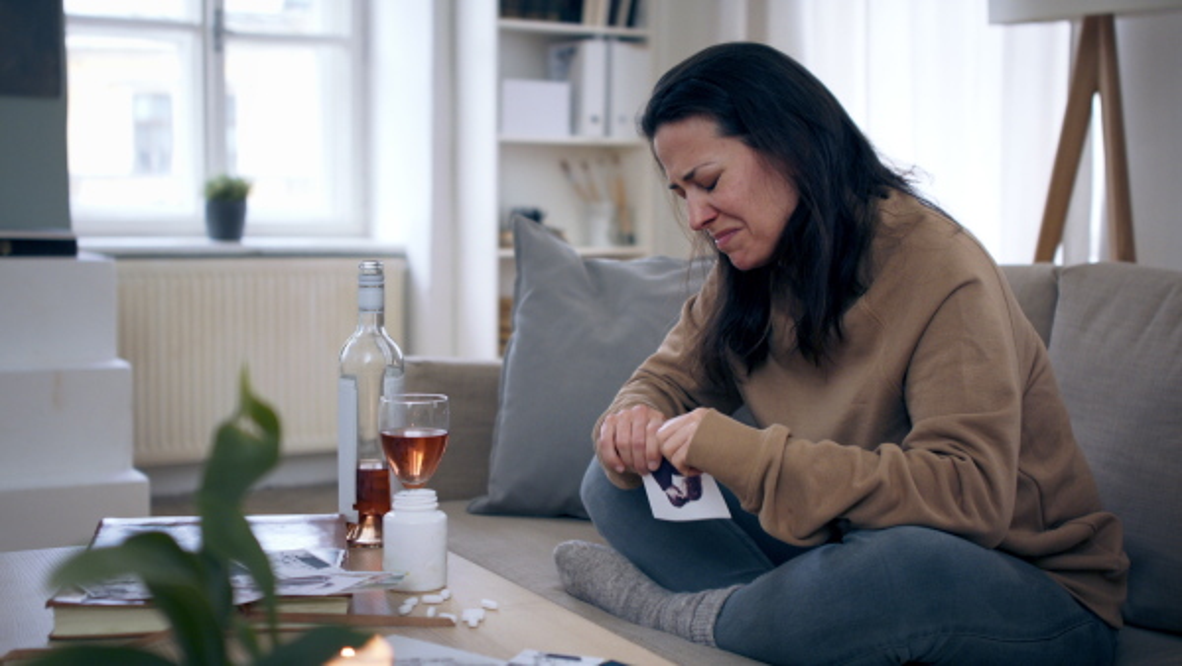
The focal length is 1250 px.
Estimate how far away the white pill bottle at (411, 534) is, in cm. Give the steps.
Edges: (415, 489), (415, 592)
Actual size: about 10.7 cm
Size in the image = 592 - 489 = 103 px
Depth = focal length * actual size / size in the image = 1250 * 10.7 / 103 = 129.9 cm
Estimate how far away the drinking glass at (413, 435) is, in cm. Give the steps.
Edges: (413, 393), (413, 489)
Actual size: about 10.5 cm
Size in the image = 489 - 393 = 96 px
Depth = focal length * actual size / size in the image = 1250 * 10.5 / 96 = 136.7 cm
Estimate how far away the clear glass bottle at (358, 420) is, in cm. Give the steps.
Edges: (371, 261), (371, 545)
Actual size: about 33.3 cm
Size in the image = 545 - 261 = 284 px
Depth = focal length * actual size / size in the image = 1250 * 33.3 / 284 = 146.6 cm
